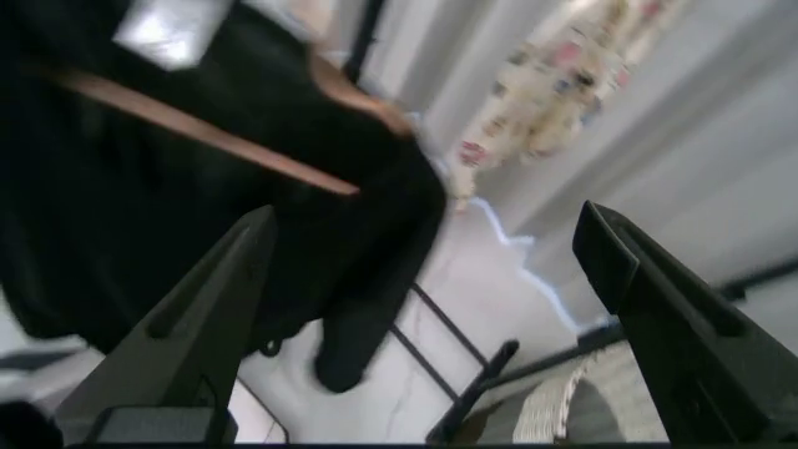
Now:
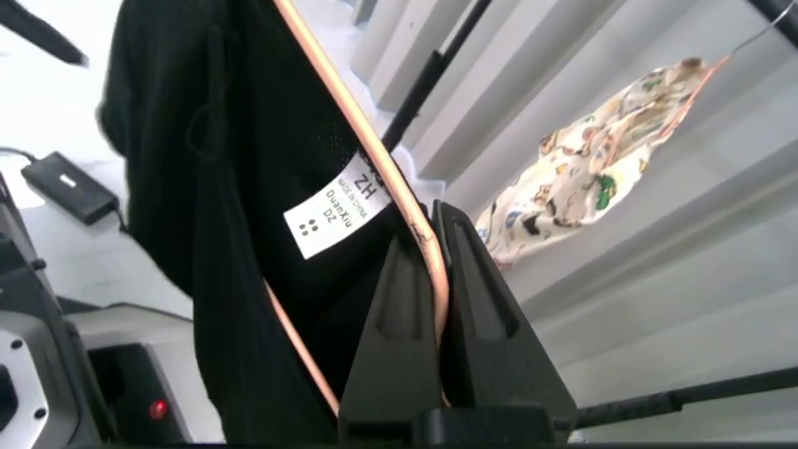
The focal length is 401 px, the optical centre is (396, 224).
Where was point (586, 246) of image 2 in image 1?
[589, 142]
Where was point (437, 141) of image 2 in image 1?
[399, 69]
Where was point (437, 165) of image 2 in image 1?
[405, 96]
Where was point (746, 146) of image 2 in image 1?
out of view
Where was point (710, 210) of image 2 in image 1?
[720, 71]
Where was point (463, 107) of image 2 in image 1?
[420, 23]
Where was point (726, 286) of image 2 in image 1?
[748, 151]
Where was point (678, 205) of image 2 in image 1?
[684, 75]
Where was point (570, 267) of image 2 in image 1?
[573, 171]
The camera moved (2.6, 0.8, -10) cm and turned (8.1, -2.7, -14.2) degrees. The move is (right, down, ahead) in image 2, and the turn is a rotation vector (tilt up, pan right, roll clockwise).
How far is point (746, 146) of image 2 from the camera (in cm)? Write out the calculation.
Match in image 1: out of view, so can't triangulate
Estimated depth ≈ 78.7 cm
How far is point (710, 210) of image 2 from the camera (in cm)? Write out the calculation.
Match in image 1: (720, 71)
Lens distortion: too large to triangulate
Estimated depth ≈ 85.6 cm
